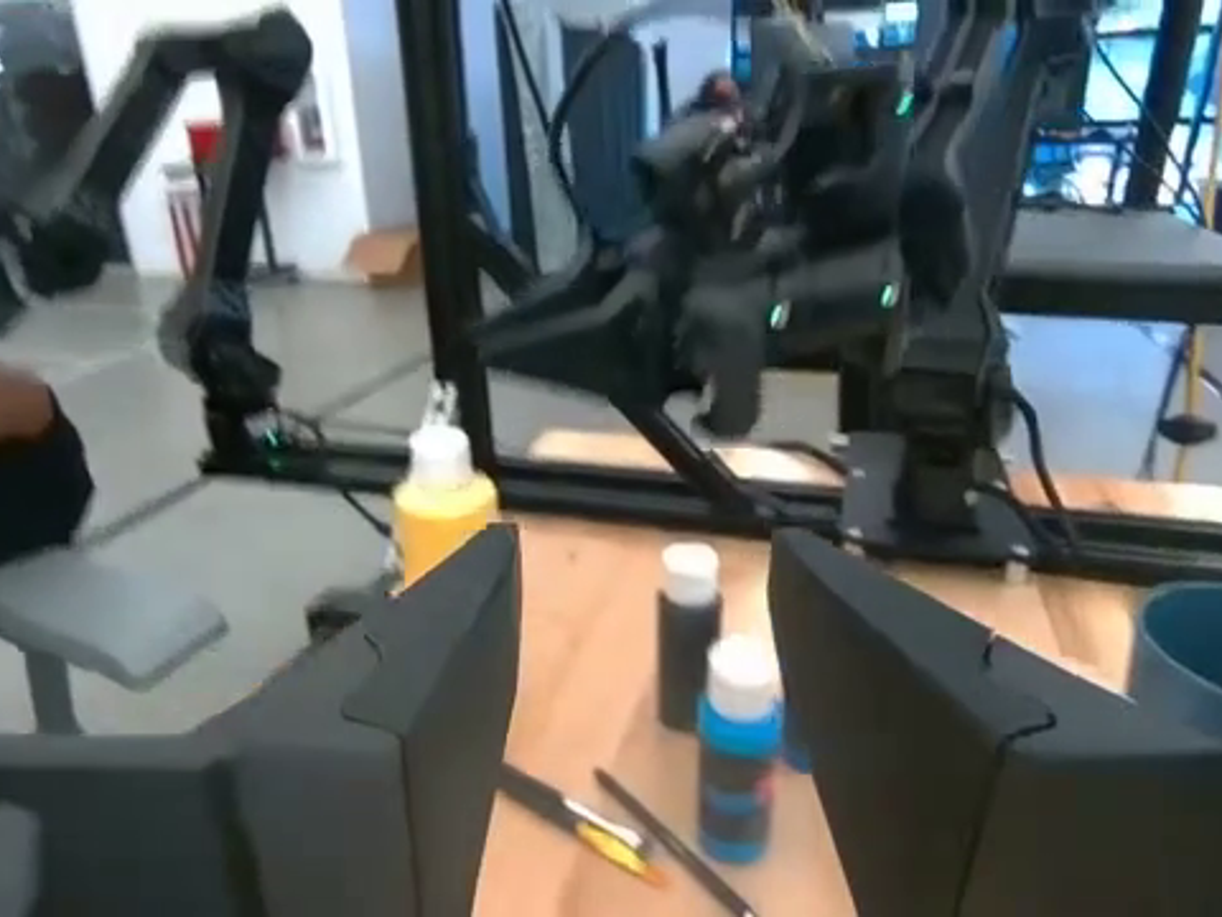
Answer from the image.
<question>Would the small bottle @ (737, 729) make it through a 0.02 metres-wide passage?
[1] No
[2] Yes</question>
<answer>1</answer>
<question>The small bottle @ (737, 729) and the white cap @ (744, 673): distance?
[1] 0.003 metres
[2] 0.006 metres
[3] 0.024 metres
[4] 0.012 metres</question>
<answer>3</answer>
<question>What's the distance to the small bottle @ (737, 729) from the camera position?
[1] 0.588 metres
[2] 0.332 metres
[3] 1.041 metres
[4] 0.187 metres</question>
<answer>2</answer>
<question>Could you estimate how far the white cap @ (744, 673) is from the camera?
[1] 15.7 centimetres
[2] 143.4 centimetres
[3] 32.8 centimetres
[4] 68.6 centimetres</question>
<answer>3</answer>
